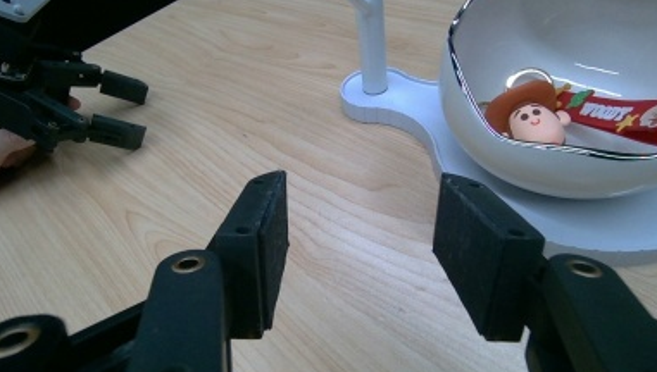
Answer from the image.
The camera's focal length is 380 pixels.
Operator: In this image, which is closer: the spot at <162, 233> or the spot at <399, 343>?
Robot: spot at <399, 343>
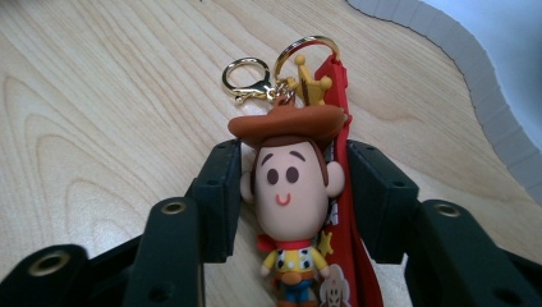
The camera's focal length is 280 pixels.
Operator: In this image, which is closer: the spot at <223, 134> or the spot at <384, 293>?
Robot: spot at <384, 293>
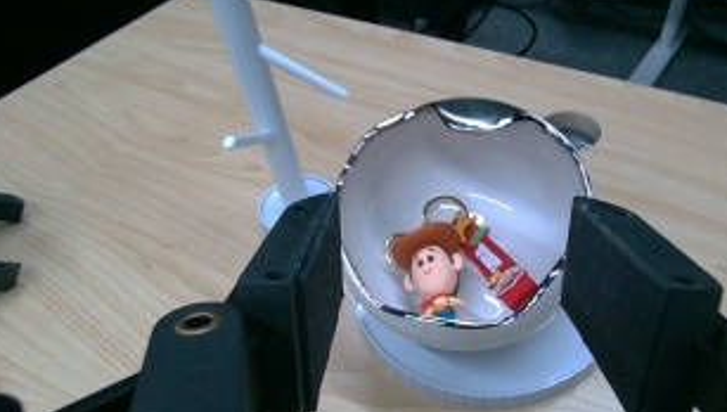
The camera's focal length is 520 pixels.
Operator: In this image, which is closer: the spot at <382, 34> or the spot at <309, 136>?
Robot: spot at <309, 136>
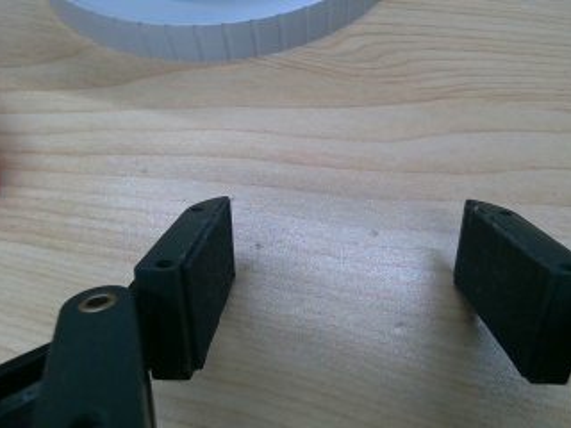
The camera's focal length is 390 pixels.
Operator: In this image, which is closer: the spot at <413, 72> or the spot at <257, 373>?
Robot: spot at <257, 373>
